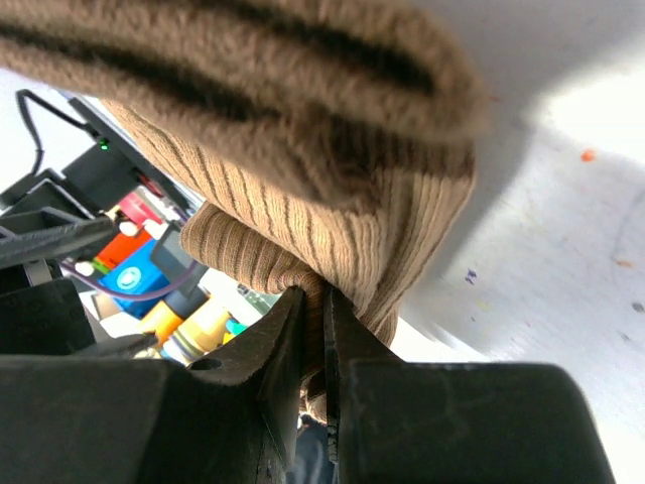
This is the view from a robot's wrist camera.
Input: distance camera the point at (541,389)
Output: 33 mm
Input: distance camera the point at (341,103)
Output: 74 mm
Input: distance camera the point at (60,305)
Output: 203 mm
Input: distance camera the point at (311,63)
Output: 71 mm
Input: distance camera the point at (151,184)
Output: 456 mm
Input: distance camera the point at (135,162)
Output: 413 mm
